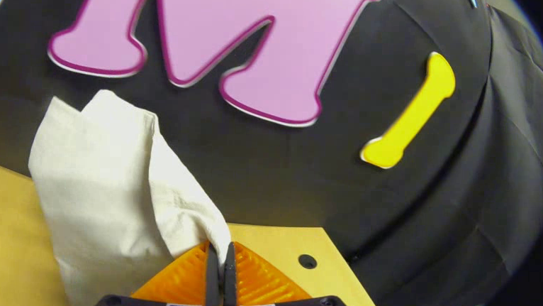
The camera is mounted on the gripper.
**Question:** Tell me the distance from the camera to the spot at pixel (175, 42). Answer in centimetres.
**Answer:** 20.2 centimetres

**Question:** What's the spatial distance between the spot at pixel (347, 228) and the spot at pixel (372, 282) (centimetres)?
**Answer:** 33.5 centimetres

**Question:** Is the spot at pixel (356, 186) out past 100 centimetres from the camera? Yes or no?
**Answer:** No

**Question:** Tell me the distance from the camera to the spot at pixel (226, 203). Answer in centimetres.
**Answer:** 42.3 centimetres

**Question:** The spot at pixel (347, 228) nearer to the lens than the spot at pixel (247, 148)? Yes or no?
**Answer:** No

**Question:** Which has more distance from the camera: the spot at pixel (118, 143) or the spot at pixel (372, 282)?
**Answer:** The spot at pixel (372, 282)

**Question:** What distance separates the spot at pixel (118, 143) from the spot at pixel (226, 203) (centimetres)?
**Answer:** 30.7 centimetres

